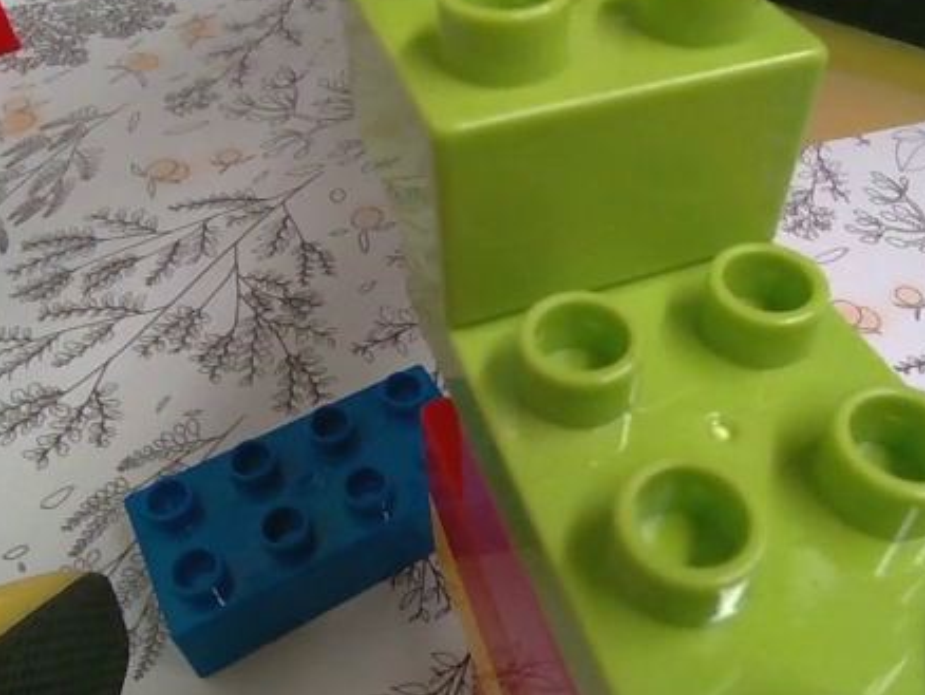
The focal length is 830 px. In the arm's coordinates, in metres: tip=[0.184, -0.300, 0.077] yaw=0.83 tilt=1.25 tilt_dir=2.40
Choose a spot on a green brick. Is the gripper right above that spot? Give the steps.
Green brick: at (583, 89)
Spot straight below the gripper: (519, 608)
Offset right in the picture: about 0.005 m
Offset up in the picture: about 0.008 m
Picture right, in the arm's axes = (cos(yaw), sin(yaw)) = (cos(0.83), sin(0.83)) = (0.675, 0.738)
Picture up, in the arm's axes = (-sin(yaw), cos(yaw)) = (-0.738, 0.675)
Move = offset right * picture right + offset up * picture up = 0.005 * (0.675, 0.738) + 0.008 * (-0.738, 0.675) = (-0.003, 0.009) m
New position = tip + move = (0.184, -0.300) + (-0.003, 0.009) = (0.181, -0.291) m
Length of the move = sqrt((-0.003)^2 + 0.009^2) = 0.009 m
Lined up (within 0.02 m)? 0.009 < 0.02, so yes
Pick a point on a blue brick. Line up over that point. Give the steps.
Blue brick: at (307, 516)
Spot straight below the gripper: (519, 608)
Offset right in the picture: about -0.038 m
Offset up in the picture: about 0.036 m
Picture right, in the arm's axes = (cos(yaw), sin(yaw)) = (cos(0.83), sin(0.83)) = (0.675, 0.738)
Picture up, in the arm's axes = (-sin(yaw), cos(yaw)) = (-0.738, 0.675)
Move = offset right * picture right + offset up * picture up = -0.038 * (0.675, 0.738) + 0.036 * (-0.738, 0.675) = (-0.052, -0.004) m
New position = tip + move = (0.184, -0.300) + (-0.052, -0.004) = (0.132, -0.304) m
Length of the move = sqrt((-0.052)^2 + (-0.004)^2) = 0.052 m
Lined up to begin with (within 0.02 m)? 0.052 >= 0.02, so no
